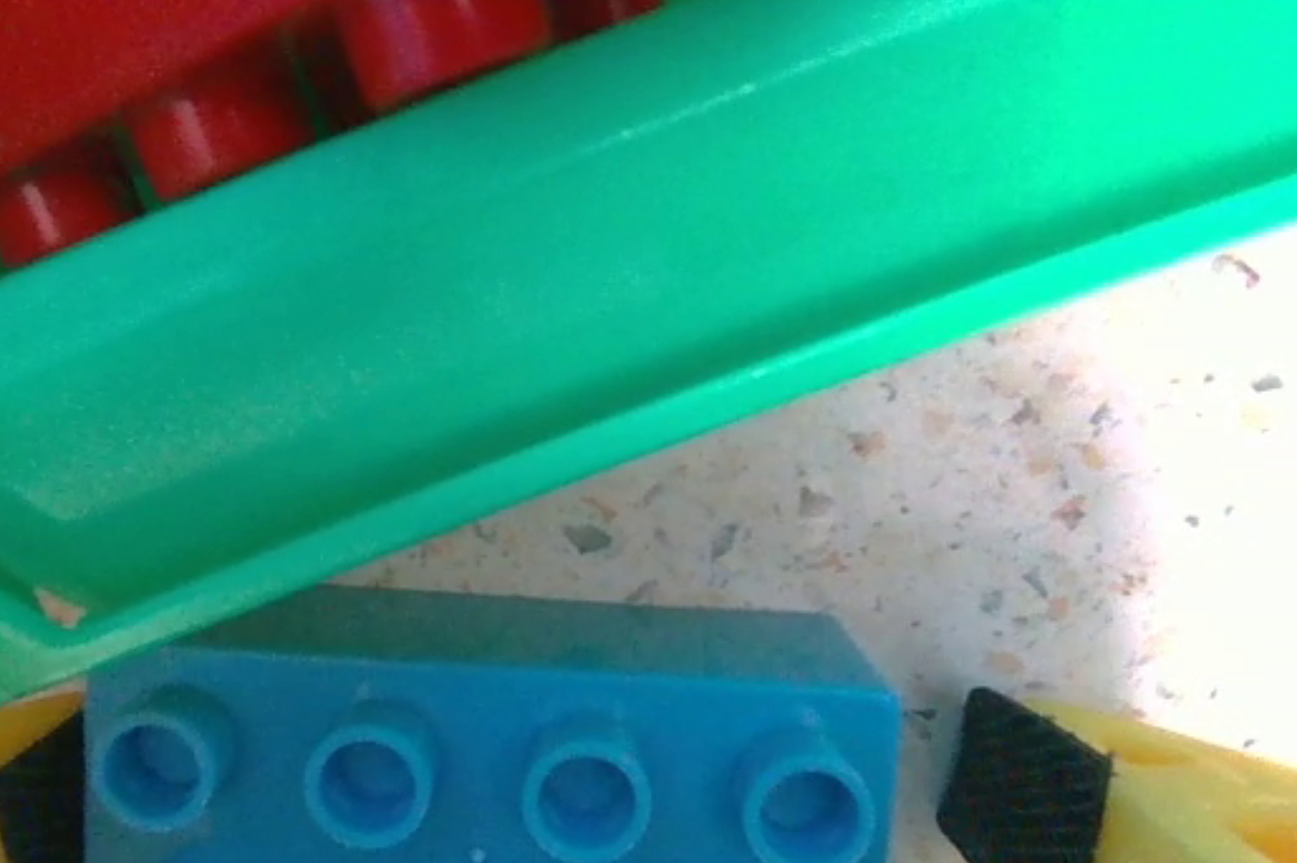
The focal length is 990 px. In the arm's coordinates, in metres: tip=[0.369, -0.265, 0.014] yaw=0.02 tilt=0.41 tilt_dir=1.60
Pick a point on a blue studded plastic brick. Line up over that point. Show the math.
Blue studded plastic brick: at (362, 791)
Where the gripper would land: (550, 748)
Offset right in the image: about -0.015 m
Offset up in the image: about 0.004 m
Image right, in the arm's axes = (cos(yaw), sin(yaw)) = (cos(0.02), sin(0.02)) = (1.000, 0.020)
Image up, in the arm's axes = (-sin(yaw), cos(yaw)) = (-0.020, 1.000)
Move = offset right * image right + offset up * image up = -0.015 * (1.000, 0.020) + 0.004 * (-0.020, 1.000) = (-0.015, 0.004) m
Goal = tip + move = (0.369, -0.265) + (-0.015, 0.004) = (0.354, -0.261) m
Length of the move = sqrt((-0.015)^2 + 0.004^2) = 0.016 m
Lined up to begin with (within 0.02 m)? 0.016 < 0.02, so yes
